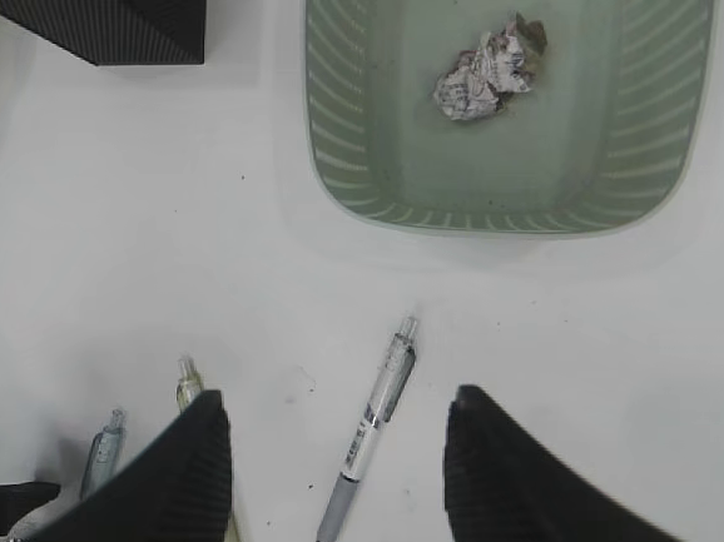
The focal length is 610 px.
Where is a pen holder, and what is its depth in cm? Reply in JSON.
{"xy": [113, 25], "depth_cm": 29.5}
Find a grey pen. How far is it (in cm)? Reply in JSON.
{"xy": [368, 432], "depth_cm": 33.8}
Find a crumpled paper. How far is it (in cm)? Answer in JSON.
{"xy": [487, 78], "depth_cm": 30.8}
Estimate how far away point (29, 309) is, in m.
0.386
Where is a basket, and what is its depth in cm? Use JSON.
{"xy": [500, 213], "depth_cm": 32.3}
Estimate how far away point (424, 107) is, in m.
0.330
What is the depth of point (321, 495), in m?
0.354
